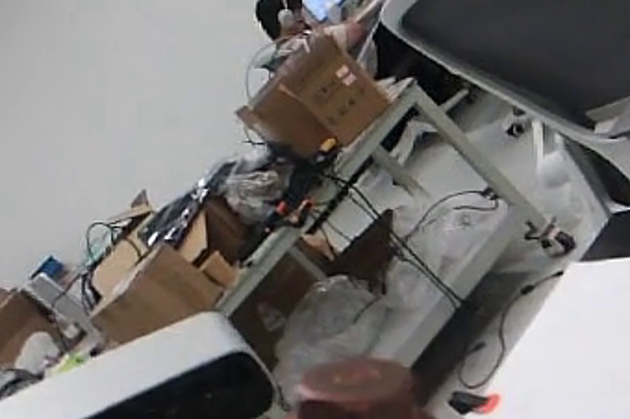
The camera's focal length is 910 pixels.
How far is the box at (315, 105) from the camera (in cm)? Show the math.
Actual size ≈ 27.9 cm
Edge pixels: (280, 142), (358, 63)
Size in pixels = √((358 - 280)² + (142 - 63)²) = 111 px
Depth = focal length · actual size / size in pixels = 910 · 27.9 / 111 = 228.7 cm
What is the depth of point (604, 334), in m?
0.70
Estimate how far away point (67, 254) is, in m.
3.44
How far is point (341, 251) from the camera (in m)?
2.69
